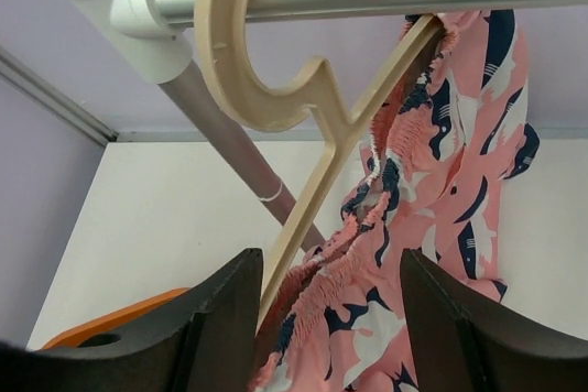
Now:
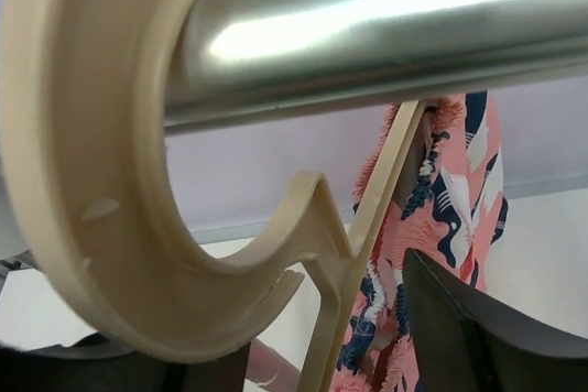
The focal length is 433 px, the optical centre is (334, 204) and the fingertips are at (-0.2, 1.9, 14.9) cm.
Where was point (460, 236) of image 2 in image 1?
[449, 138]
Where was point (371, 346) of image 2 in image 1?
[365, 201]
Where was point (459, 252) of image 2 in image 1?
[445, 150]
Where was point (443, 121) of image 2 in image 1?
[443, 45]
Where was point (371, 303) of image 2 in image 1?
[370, 173]
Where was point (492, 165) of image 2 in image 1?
[516, 99]
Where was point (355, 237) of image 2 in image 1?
[355, 112]
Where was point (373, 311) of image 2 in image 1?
[370, 177]
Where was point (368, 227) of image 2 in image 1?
[364, 108]
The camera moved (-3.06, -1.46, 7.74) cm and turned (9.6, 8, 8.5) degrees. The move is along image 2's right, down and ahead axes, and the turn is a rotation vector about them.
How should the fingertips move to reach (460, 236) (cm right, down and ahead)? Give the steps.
Same point in image 1: (449, 138)
Lens distortion: small
Corrected for the turn = (449, 138) rotated by (-9.6, -8, -8.5) degrees = (380, 200)
Shift in x = 380 − 460 = -80 px
Pixels from centre = 380 − 334 = 46 px
Depth = (focal length × move right − pixels from centre × move ahead) ÷ shift = (433 × (-3.06) − 46 × 7.74) ÷ (-80) = (-1324.98 − 356.04) ÷ (-80) = -1681.02 ÷ (-80) = 21.0 cm
Right of the camera = (x − centre x) × depth ÷ focal length = (460 − 334) × 21.0 ÷ 433 = 6.1 cm
Down from the camera = (y − centre y) × depth ÷ focal length = (236 − 204) × 21.0 ÷ 433 = 1.6 cm
Offset = (right, down, depth) − fingertips = (6.1, 1.6, 21.0) − (-0.2, 1.9, 14.9) = (6.3, -0.3, 6.1) cm
Between the fingers? no
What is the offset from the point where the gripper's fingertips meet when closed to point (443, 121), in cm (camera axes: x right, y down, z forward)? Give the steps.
Same point in image 1: (443, 45)
Lens distortion: small
Corrected for the turn = (443, 45) rotated by (-9.6, -8, -8.5) degrees = (359, 117)
Shift in x = 359 − 443 = -84 px
Pixels from centre = 359 − 334 = 25 px
Depth = (focal length × move right − pixels from centre × move ahead) ÷ shift = (433 × (-3.06) − 25 × 7.74) ÷ (-84) = (-1324.98 − 193.5) ÷ (-84) = -1518.48 ÷ (-84) = 18.1 cm
Right of the camera = (x − centre x) × depth ÷ focal length = (443 − 334) × 18.1 ÷ 433 = 4.6 cm
Down from the camera = (y − centre y) × depth ÷ focal length = (121 − 204) × 18.1 ÷ 433 = -3.5 cm
Offset = (right, down, depth) − fingertips = (4.6, -3.5, 18.1) − (-0.2, 1.9, 14.9) = (4.8, -5.4, 3.2) cm
Between the fingers? no
